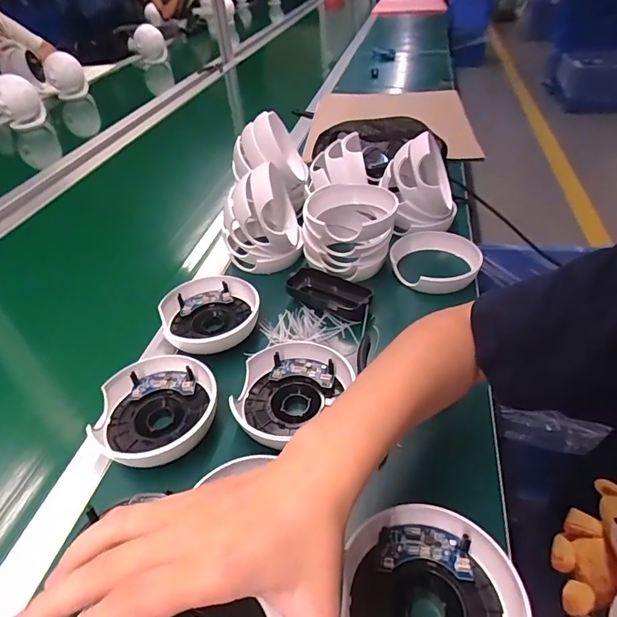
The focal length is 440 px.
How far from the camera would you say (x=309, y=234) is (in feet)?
1.875

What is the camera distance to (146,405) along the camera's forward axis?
44.0cm

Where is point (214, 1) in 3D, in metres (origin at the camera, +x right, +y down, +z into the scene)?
(-0.360, -1.175, 1.695)

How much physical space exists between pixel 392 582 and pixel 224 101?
68.34 inches

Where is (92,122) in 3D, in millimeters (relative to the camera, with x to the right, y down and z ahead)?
(-796, -685, 1633)

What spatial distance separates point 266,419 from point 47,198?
31.40 inches

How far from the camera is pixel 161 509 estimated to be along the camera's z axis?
208mm

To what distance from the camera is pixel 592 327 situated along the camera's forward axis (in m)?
0.269

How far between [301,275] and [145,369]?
0.764ft

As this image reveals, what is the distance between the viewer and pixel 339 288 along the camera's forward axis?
575 millimetres

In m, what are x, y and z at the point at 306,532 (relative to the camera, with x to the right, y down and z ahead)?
(-0.001, 0.103, 0.204)

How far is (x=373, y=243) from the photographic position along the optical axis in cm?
56.0

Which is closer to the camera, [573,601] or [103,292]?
[573,601]

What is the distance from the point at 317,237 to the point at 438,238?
0.632ft

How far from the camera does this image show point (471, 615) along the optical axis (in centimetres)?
29.1

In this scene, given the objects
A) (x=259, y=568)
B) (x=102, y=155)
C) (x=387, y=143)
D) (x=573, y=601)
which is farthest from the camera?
(x=102, y=155)

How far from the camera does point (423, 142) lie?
63.9 cm

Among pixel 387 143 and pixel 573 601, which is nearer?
pixel 573 601

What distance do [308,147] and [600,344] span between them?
1.081 meters

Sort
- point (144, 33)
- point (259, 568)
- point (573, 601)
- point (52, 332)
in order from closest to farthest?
point (259, 568) → point (573, 601) → point (52, 332) → point (144, 33)

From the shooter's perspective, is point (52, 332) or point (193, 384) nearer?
point (193, 384)

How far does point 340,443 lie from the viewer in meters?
0.241

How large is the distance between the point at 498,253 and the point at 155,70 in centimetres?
174.7
